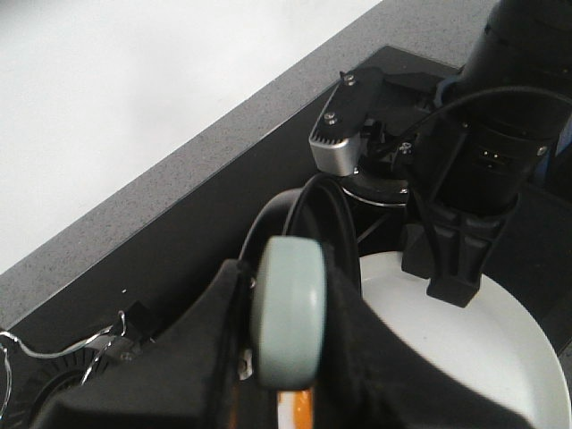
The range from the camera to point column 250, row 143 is sixty-two centimetres.
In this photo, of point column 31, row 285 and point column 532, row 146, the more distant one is point column 31, row 285.
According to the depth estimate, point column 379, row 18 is seventy-five centimetres from the camera.
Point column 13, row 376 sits thirty-nine centimetres from the camera.
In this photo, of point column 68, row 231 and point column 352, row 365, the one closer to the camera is point column 352, row 365.
